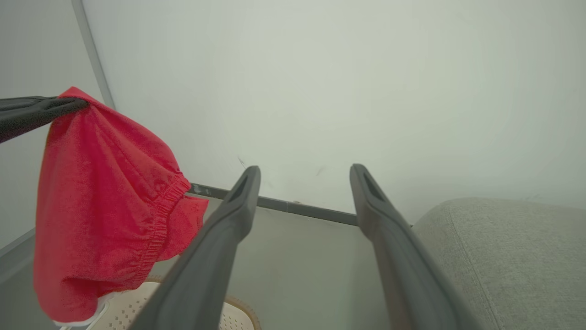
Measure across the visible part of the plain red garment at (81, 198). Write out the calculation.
Physical span ~ 14.2 cm
Endpoints: (44, 151), (145, 278)
Apparent span = sqrt((145 - 44)**2 + (278 - 151)**2) = 162 px
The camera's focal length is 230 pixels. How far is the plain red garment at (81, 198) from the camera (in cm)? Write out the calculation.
Distance from the camera = focal length * physical span / apparent span = 230 * 14.2 / 162 = 20.2 cm
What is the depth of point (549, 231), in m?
0.267
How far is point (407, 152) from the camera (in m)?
0.606
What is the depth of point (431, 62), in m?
0.488
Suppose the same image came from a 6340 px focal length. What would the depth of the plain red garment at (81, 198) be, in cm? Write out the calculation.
Distance from the camera = focal length * physical span / apparent span = 6340 * 14.2 / 162 = 555.7 cm
